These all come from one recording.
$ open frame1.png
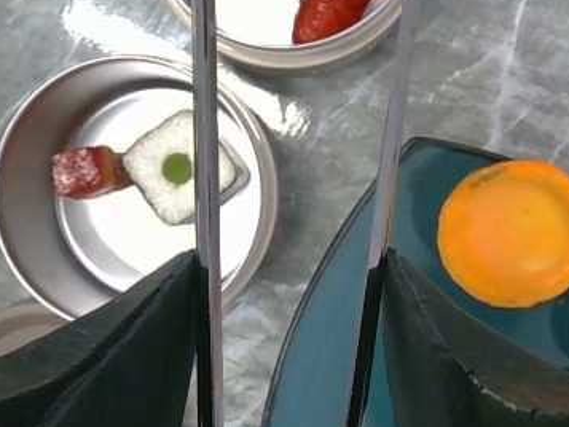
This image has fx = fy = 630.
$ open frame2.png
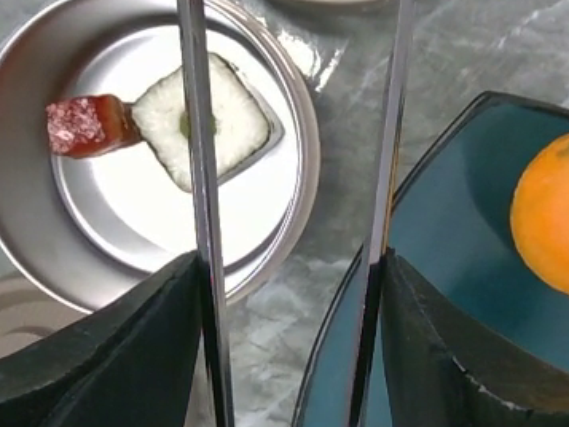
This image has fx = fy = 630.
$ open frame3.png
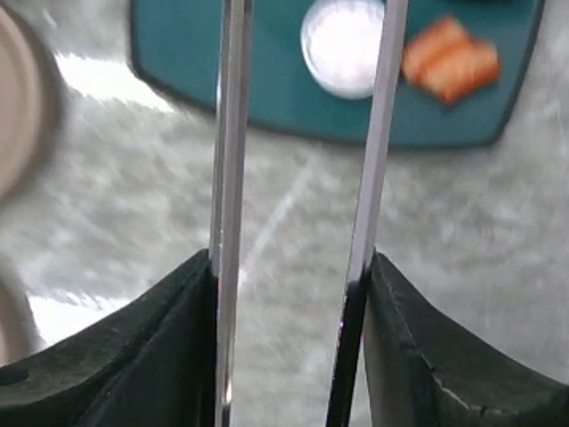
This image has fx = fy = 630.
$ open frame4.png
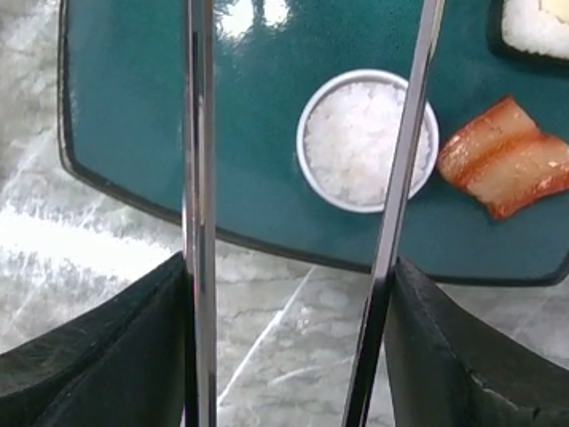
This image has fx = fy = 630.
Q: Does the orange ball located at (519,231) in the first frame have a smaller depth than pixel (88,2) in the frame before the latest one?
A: yes
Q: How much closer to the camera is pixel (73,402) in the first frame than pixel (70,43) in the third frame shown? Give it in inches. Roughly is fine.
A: 9 inches
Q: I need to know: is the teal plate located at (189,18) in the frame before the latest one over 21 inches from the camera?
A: no
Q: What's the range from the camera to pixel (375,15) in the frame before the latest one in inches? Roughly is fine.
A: 10 inches
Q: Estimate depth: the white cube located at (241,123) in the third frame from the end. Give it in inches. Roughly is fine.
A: 9 inches
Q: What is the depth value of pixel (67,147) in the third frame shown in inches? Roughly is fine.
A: 12 inches
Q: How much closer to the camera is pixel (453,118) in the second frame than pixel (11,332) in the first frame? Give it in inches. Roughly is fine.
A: 2 inches
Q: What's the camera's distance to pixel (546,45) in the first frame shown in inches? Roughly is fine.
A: 11 inches
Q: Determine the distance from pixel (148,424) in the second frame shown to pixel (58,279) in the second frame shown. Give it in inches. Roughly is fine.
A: 5 inches
